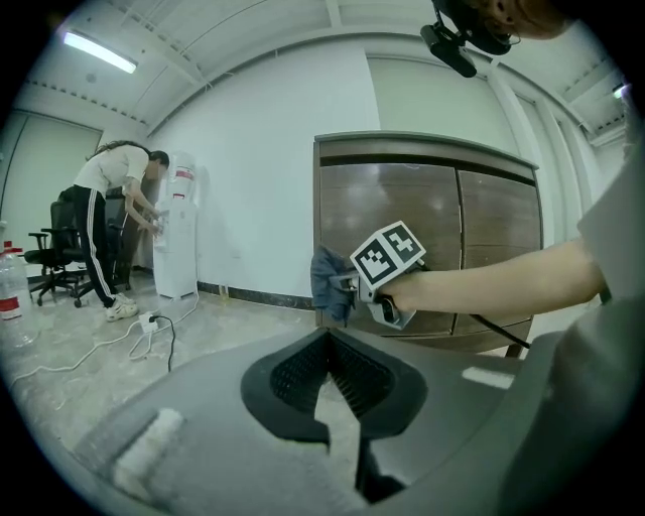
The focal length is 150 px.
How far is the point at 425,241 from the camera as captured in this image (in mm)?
324

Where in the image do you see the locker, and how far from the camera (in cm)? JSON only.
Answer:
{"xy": [403, 213], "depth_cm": 33.1}

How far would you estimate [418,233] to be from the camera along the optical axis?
12.86 inches

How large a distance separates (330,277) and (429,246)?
254 millimetres

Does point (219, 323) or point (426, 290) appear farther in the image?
point (219, 323)

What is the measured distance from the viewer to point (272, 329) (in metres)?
0.740

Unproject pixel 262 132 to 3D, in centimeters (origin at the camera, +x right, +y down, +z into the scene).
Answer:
(-47.7, -97.1, 95.1)

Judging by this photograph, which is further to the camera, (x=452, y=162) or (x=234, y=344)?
(x=234, y=344)

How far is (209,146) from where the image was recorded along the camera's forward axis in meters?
1.074

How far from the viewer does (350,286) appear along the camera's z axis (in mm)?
279

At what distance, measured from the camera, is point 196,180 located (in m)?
1.117

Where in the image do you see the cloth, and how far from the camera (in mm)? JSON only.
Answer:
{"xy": [328, 285], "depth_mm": 342}

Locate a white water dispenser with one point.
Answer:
(176,237)

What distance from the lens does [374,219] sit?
0.345 m

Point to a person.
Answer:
(92, 223)

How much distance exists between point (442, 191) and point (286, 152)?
3.287ft

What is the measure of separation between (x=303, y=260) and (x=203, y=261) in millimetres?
977

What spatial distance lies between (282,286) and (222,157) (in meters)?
1.232

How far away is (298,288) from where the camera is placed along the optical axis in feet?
3.189

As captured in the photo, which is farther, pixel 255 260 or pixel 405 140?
pixel 255 260

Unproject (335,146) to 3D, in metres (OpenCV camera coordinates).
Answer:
(0.032, -0.289, 0.349)
